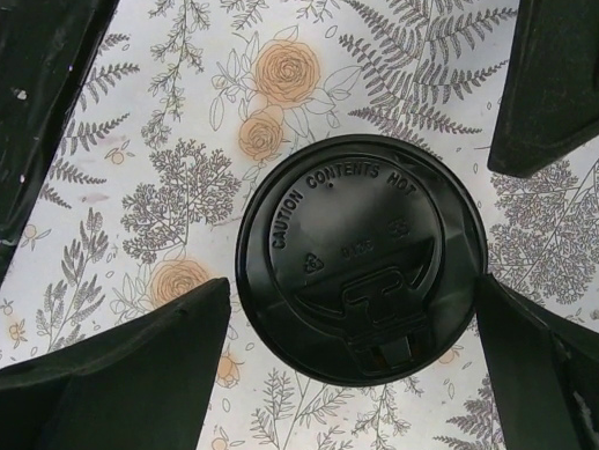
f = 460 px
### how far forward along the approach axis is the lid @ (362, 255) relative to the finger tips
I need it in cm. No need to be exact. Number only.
1

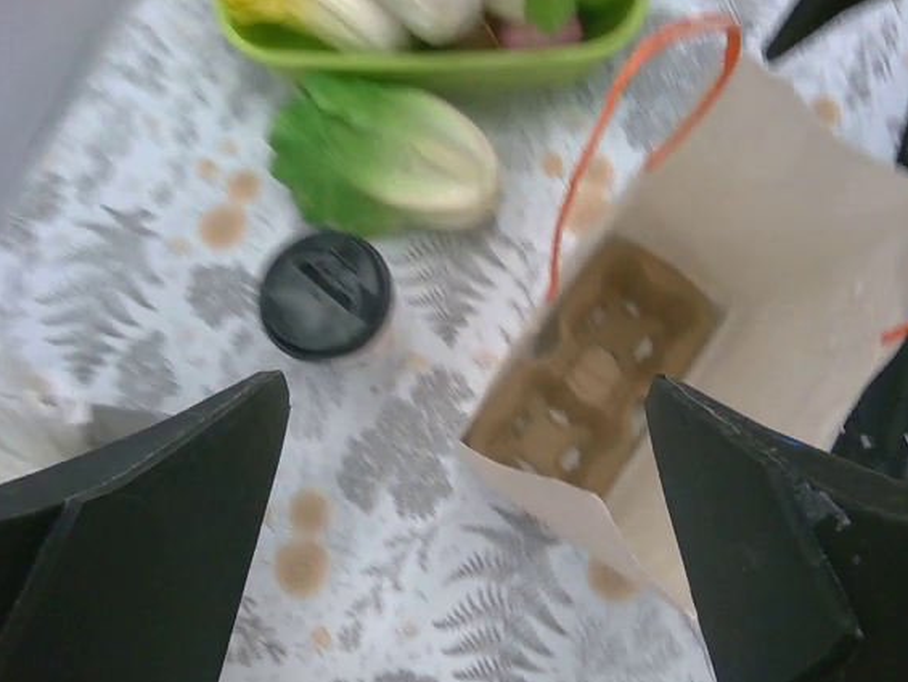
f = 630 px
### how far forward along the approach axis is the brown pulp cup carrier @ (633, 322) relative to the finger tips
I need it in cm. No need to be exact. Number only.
23

